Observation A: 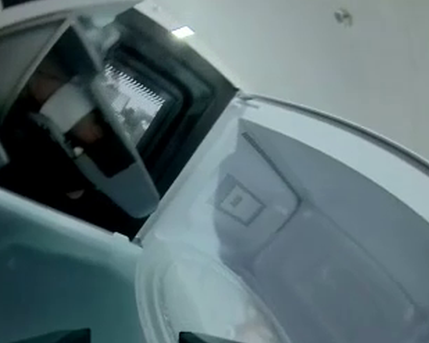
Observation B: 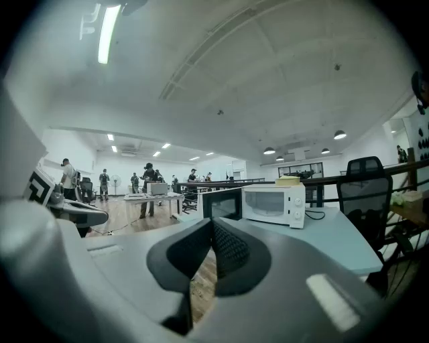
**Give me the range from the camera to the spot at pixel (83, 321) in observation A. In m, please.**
About 0.134 m.

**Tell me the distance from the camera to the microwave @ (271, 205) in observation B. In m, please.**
About 0.729 m from the camera.

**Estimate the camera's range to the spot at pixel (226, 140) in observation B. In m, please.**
The depth is 3.988 m.

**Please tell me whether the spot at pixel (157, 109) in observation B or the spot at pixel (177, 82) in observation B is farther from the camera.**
It's the spot at pixel (157, 109) in observation B.

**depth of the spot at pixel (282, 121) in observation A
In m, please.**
That's 0.228 m.

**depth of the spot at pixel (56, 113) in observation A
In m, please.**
That's 0.088 m.

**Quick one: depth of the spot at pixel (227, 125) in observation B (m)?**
Approximately 3.860 m.

